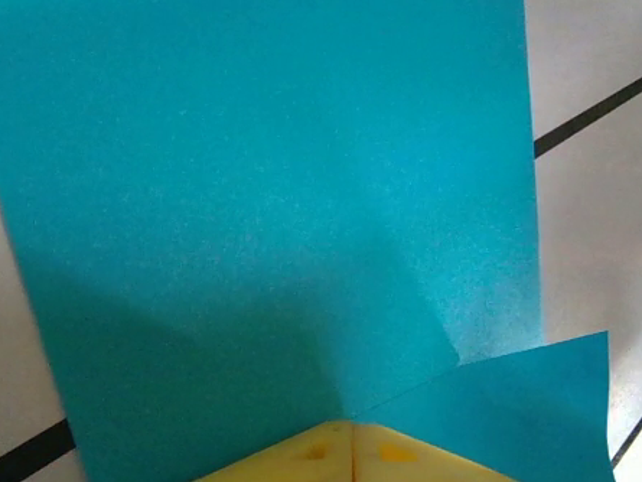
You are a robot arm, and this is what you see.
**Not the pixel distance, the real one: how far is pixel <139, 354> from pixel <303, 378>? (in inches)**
1.1 inches

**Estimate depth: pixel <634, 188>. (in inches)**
6.3 inches

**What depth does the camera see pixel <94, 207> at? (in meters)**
0.068 meters

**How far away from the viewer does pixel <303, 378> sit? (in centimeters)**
9.0 centimeters

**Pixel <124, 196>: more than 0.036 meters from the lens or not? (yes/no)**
Yes

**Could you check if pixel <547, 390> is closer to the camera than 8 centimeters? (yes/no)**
No

